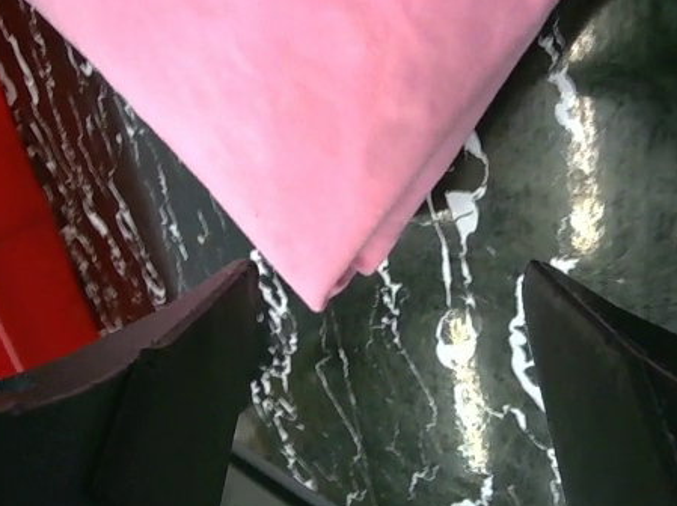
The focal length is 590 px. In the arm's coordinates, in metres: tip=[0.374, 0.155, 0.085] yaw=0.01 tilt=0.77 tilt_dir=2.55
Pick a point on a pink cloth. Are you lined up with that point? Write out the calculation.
Pink cloth: at (311, 0)
Going straight down, the gripper lands at: (528, 173)
Gap right in the image ≈ -0.054 m
Gap up in the image ≈ 0.058 m
Image right, in the arm's axes = (cos(yaw), sin(yaw)) = (cos(0.01), sin(0.01)) = (1.000, 0.010)
Image up, in the arm's axes = (-sin(yaw), cos(yaw)) = (-0.010, 1.000)
Move = gap right · image right + gap up · image up = -0.054 · (1.000, 0.010) + 0.058 · (-0.010, 1.000) = (-0.055, 0.057) m
Target = tip + move = (0.374, 0.155) + (-0.055, 0.057) = (0.319, 0.212) m
Distance to move = √((-0.055)² + 0.057²) = 0.079 m
Lined up (within 0.02 m)? 0.079 ≥ 0.02, so no
